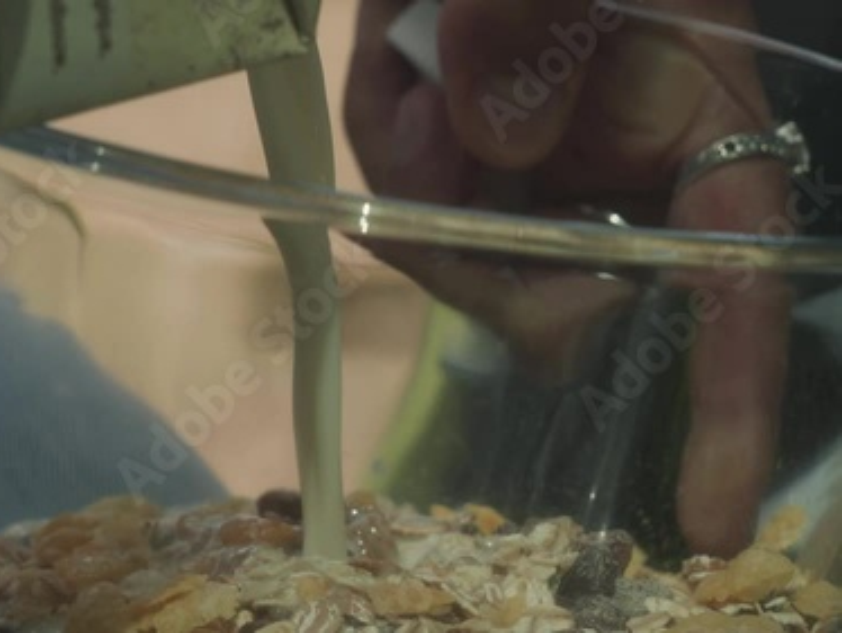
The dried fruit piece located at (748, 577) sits 12 inches from the camera.
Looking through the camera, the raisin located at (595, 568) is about 12 inches away.
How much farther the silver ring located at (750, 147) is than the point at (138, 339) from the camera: 6 inches.
